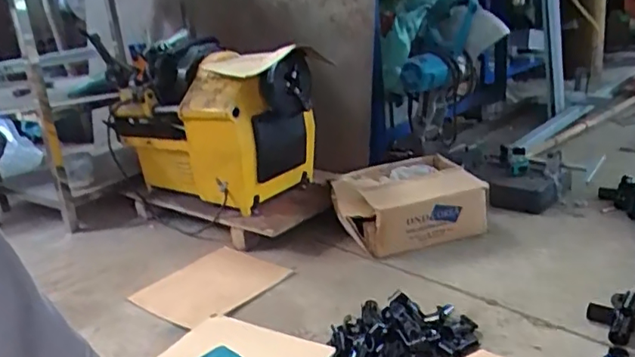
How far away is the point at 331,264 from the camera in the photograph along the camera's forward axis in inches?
55.95

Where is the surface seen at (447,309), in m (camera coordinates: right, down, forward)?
(0.253, 0.256, 1.117)

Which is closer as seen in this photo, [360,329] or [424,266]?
[360,329]

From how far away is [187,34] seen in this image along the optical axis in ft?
6.93

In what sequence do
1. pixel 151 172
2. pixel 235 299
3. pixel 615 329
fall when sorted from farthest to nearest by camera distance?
pixel 151 172
pixel 235 299
pixel 615 329

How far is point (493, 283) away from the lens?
125.4 centimetres

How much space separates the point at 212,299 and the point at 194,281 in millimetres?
96

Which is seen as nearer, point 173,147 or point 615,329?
point 615,329

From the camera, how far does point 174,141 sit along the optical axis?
1.72 metres

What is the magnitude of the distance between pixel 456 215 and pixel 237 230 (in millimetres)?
584

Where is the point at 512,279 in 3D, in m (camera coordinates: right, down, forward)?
(0.431, 0.223, 1.263)

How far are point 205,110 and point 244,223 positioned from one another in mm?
336

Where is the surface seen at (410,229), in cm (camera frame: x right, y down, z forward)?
(23.3, 12.8, 143.8)

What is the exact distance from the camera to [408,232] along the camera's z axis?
1444 mm

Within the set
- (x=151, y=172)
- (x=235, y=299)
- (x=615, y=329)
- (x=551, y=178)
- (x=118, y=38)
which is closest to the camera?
(x=615, y=329)

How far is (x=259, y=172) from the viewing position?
4.997ft

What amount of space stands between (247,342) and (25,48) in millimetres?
1248

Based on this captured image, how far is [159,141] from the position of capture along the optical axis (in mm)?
1764

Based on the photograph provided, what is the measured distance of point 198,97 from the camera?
1.61 metres

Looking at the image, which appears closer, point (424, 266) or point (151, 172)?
point (424, 266)

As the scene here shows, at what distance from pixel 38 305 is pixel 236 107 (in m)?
1.25

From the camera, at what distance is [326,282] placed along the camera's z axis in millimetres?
1335

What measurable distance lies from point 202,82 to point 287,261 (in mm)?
565
